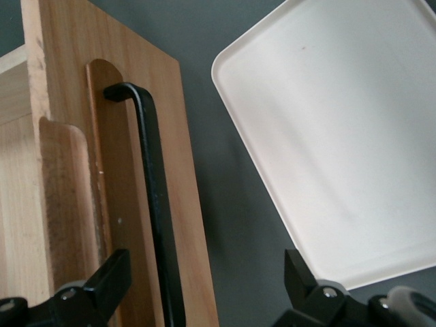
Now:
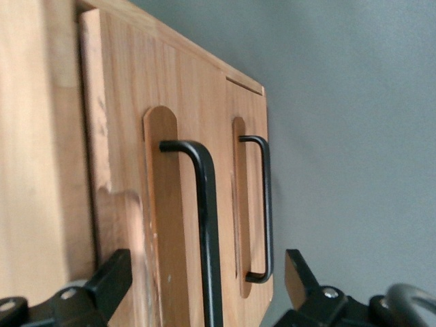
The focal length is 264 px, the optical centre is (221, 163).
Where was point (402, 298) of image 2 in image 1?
on the gripper
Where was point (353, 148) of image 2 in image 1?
hidden
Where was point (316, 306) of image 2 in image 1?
on the gripper
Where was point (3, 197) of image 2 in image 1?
out of view
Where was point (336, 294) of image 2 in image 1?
on the gripper
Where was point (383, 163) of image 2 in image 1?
hidden
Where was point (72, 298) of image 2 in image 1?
on the gripper
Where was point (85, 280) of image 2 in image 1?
on the gripper
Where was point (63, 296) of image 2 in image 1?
on the gripper
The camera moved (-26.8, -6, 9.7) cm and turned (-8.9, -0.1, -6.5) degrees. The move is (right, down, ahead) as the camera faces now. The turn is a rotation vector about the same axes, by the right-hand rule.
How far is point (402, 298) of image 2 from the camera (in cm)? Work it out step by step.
In image 1: it moves with the camera, so can't triangulate
Depth by eye ≈ 9.0 cm
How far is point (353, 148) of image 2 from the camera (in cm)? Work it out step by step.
In image 1: hidden, so can't triangulate
Depth by eye ≈ 35.6 cm
